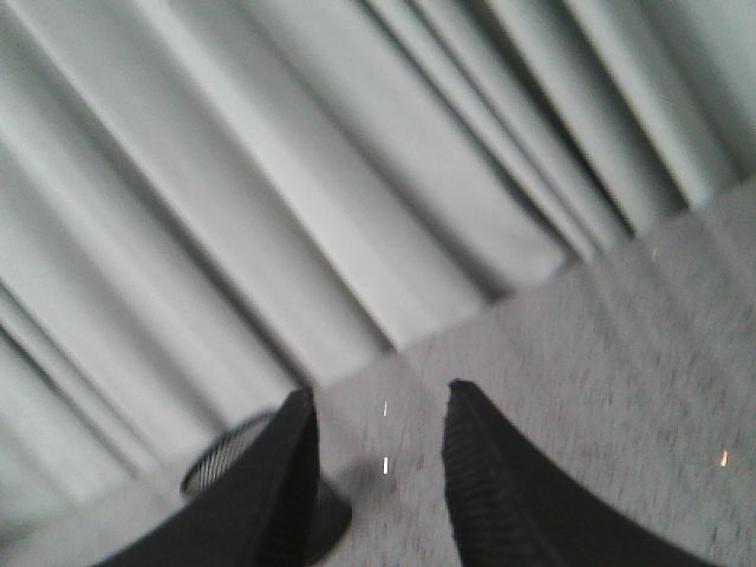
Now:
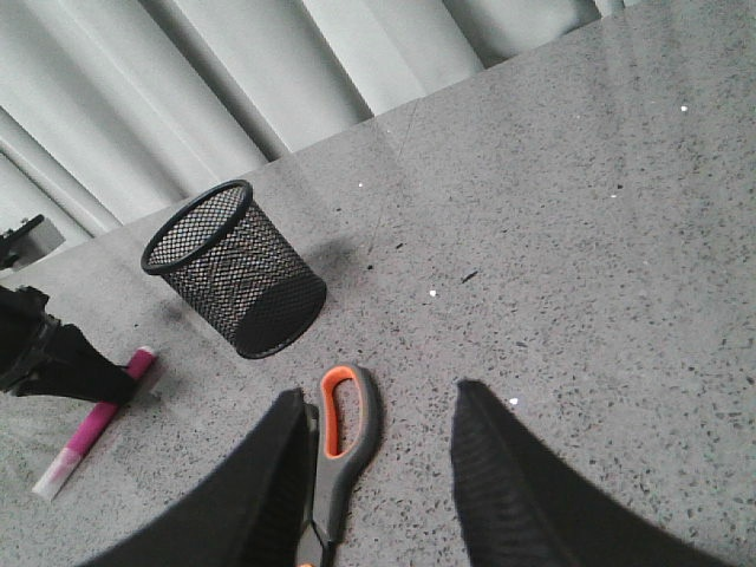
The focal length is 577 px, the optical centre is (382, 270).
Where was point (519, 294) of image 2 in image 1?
hidden
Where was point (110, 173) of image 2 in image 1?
[158, 411]
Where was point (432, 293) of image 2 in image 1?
hidden
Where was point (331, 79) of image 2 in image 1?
[359, 319]
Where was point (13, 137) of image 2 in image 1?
[77, 383]
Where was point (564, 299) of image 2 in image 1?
hidden
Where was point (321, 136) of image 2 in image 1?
[351, 368]
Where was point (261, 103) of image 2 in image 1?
[298, 341]
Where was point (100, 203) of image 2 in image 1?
[145, 442]
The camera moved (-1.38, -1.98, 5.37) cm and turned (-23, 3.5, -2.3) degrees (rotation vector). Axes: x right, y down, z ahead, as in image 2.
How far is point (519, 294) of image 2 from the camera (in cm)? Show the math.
Match in image 1: hidden, so can't triangulate
Depth by eye ≈ 32.2 cm
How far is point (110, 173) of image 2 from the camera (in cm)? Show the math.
Match in image 1: (158, 411)
Lens distortion: small
Corrected for the turn = (158, 411) rotated by (23, -3.5, 2.3) degrees = (118, 166)
Parallax in x = 118 − 110 = 8 px, too small to triangulate
Depth by eye ≈ 76.4 cm
